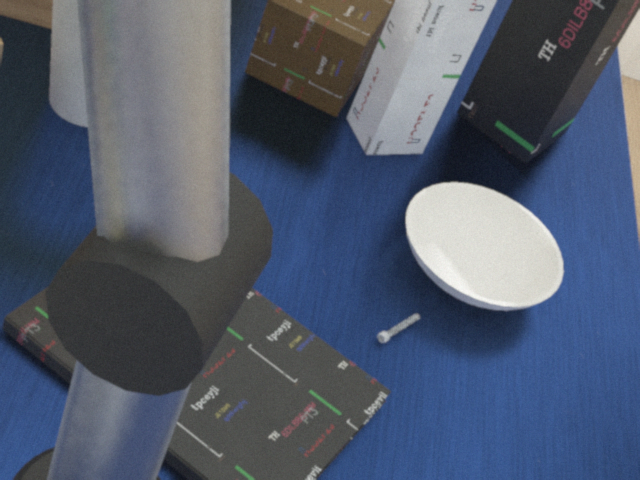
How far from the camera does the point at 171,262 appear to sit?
1.151 ft

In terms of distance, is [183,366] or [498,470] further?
[498,470]

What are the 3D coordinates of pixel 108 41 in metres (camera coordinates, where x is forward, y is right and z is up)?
(0.307, -0.058, 0.054)

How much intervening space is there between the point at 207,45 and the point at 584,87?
0.551 metres

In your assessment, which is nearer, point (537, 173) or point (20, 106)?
point (20, 106)

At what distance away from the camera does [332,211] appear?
2.374ft

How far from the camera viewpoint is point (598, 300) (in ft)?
2.435

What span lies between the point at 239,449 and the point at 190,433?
26 millimetres

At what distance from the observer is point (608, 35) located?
768 mm

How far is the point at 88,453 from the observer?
0.425 meters

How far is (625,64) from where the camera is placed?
2590 mm

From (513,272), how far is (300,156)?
16.0cm

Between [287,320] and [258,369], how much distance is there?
0.137 ft

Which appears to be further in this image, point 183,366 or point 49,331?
point 49,331

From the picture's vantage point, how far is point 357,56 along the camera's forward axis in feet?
2.488

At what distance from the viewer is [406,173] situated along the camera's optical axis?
30.49 inches

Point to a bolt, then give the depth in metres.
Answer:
(397, 328), 0.662 metres

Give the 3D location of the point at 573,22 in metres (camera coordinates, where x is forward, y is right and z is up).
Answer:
(0.753, 0.169, 0.145)
